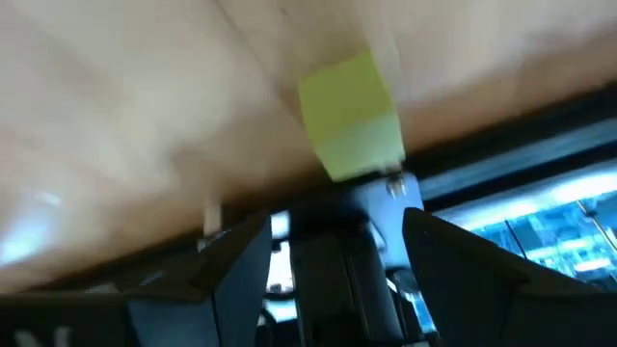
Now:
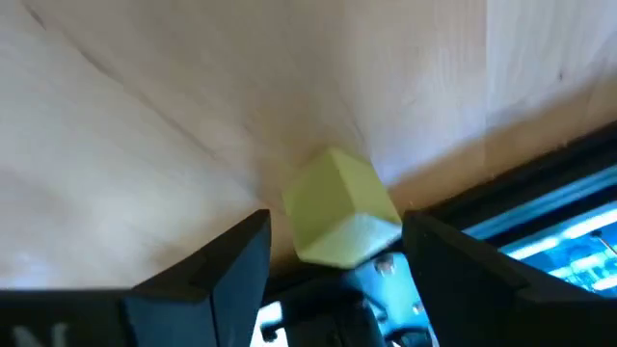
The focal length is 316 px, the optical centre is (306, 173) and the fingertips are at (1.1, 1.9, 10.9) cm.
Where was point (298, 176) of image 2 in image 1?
[318, 72]
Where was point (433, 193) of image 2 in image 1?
[454, 124]
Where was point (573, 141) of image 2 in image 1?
[609, 84]
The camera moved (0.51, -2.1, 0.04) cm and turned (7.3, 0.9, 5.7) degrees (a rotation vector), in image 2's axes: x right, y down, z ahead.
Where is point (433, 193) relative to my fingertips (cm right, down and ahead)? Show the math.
In image 1: (454, 124)
Lens distortion: small
Corrected for the turn = (454, 124) rotated by (-7.3, -0.9, -5.7) degrees = (442, 151)
Parallax in y = 151 − 193 = -42 px
Pixels from centre = 151 − 173 = -22 px
Depth = (focal length × move down − pixels from centre × move ahead) ÷ parallax = (316 × (-2.1) − (-22) × 0.04) ÷ (-42) = (-663.6 − (-0.88)) ÷ (-42) = -662.72 ÷ (-42) = 15.8 cm
Right of the camera = (x − centre x) × depth ÷ focal length = (433 − 306) × 15.8 ÷ 316 = 6.4 cm
Down from the camera = (y − centre y) × depth ÷ focal length = (193 − 173) × 15.8 ÷ 316 = 1.0 cm
Offset = (right, down, depth) − fingertips = (6.4, 1.0, 15.8) − (1.1, 1.9, 10.9) = (5.3, -0.9, 4.9) cm
Would closing now pinch that exact spot? no
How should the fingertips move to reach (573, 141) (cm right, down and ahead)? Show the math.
In image 1: (609, 84)
Lens distortion: small
Corrected for the turn = (609, 84) rotated by (-7.3, -0.9, -5.7) degrees = (582, 99)
Parallax in y = 99 − 141 = -42 px
Pixels from centre = 99 − 173 = -74 px
Depth = (focal length × move down − pixels from centre × move ahead) ÷ parallax = (316 × (-2.1) − (-74) × 0.04) ÷ (-42) = (-663.6 − (-2.96)) ÷ (-42) = -660.64 ÷ (-42) = 15.7 cm
Right of the camera ≈ 13.5 cm
Down from the camera ≈ -1.6 cm
Offset = (right, down, depth) − fingertips = (13.5, -1.6, 15.7) − (1.1, 1.9, 10.9) = (12.4, -3.5, 4.8) cm
Would closing now pinch that exact spot? no
